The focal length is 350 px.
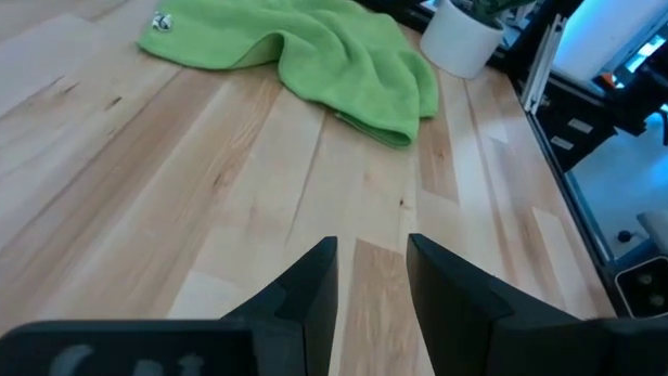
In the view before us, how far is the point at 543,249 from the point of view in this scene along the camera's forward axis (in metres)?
0.302

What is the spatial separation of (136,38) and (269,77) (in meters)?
0.111

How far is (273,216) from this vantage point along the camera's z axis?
0.220 meters

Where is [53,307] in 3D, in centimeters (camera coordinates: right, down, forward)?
(-11.8, 5.0, 14.7)

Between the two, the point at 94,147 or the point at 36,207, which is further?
the point at 94,147

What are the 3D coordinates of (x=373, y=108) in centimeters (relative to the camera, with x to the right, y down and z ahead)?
(3.6, -7.2, 31.9)

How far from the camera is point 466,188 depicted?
32.2 cm

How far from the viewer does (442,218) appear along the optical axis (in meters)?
0.281

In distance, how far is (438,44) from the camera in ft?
1.568

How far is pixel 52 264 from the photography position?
0.516 feet

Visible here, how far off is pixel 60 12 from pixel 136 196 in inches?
7.61

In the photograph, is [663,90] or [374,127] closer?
[374,127]

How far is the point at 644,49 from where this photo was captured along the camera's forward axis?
60.8 cm

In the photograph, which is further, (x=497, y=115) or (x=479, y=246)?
(x=497, y=115)

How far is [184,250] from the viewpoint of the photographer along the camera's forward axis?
0.606 ft

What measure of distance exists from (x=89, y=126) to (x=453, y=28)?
0.428 metres

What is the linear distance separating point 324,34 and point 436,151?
0.546 ft

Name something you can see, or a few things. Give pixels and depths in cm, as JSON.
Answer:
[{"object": "white pot", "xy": [460, 36], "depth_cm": 45.9}, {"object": "green towel", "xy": [304, 46], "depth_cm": 33.3}]
